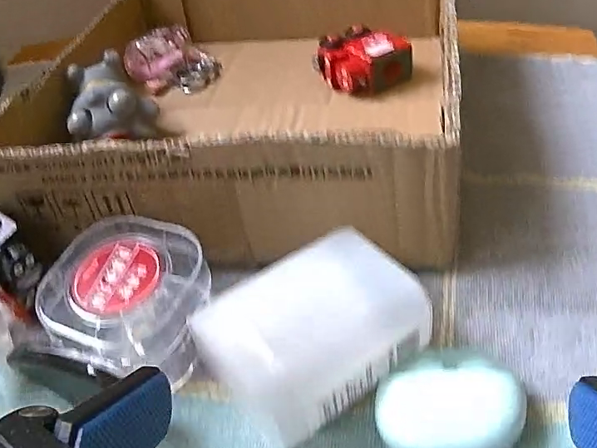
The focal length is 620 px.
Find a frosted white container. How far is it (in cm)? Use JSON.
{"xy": [298, 340], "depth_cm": 23.0}
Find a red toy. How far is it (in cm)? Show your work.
Pixel: (358, 62)
Edges: (314, 60), (411, 60)
Span in the image = 411 - 314 = 97 px
True span ≈ 6.5 cm
Depth = focal length · true span / span in the image = 620 · 6.5 / 97 = 41.5 cm
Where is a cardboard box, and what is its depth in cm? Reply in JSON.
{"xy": [270, 160], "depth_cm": 26.3}
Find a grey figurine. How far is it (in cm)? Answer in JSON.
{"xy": [109, 107], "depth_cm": 33.9}
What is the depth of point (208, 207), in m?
0.283
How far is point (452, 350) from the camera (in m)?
0.255
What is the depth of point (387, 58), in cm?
39.1
